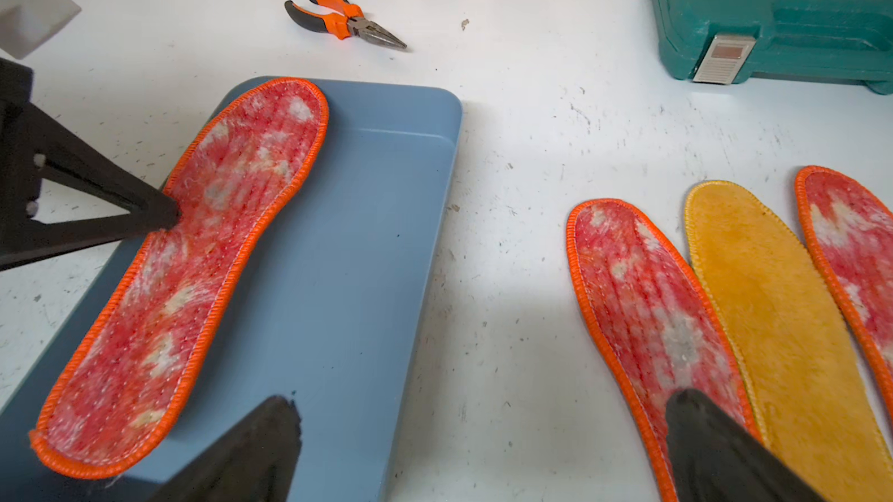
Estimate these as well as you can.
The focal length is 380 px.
Ignoring the half of the frame that the red-speckled insole at column 122, row 389 is missing from, which half remains to look at, left or right?
Left.
If the yellow insole at column 778, row 311 were turned to face toward the red-speckled insole at column 122, row 389, which way would it face in the image, right or left?
Left.
Viewing the camera frame correctly, on which side of the gripper is the yellow insole at column 778, row 311, left or right?
Right.
